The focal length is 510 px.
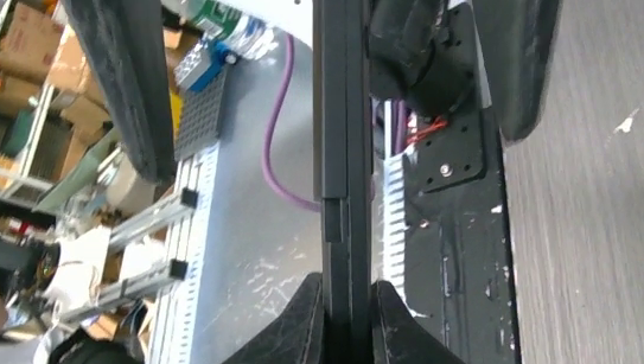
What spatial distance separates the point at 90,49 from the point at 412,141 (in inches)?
17.09

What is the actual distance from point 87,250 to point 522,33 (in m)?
0.991

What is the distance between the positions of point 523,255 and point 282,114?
42.4cm

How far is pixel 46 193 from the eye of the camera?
3.375 m

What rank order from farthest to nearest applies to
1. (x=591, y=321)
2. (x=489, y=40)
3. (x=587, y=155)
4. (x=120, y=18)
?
(x=587, y=155) > (x=591, y=321) > (x=489, y=40) > (x=120, y=18)

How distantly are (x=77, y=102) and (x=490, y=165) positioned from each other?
3.457m

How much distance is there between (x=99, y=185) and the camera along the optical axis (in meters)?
2.780

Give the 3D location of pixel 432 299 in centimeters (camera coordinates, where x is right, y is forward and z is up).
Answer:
(9.7, 43.5, -10.3)

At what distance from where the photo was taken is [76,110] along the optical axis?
346.2 cm

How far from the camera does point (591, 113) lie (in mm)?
392

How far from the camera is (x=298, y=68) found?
0.738 meters

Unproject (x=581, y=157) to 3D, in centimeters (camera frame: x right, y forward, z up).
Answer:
(20.2, 38.5, 2.0)

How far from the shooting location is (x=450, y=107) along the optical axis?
48.0cm

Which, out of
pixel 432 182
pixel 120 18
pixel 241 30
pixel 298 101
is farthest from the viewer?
pixel 241 30

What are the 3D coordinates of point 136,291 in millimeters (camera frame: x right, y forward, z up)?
(-293, 829, -175)

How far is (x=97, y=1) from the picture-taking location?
0.324 feet

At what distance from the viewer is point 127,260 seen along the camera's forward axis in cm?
93.9

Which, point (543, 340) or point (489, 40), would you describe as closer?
point (489, 40)

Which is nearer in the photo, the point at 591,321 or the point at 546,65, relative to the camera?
the point at 546,65

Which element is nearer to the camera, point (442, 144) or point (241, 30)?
point (442, 144)

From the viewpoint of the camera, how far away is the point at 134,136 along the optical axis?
0.354 feet

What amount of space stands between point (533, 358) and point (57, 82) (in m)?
3.323

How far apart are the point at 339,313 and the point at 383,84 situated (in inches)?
13.46
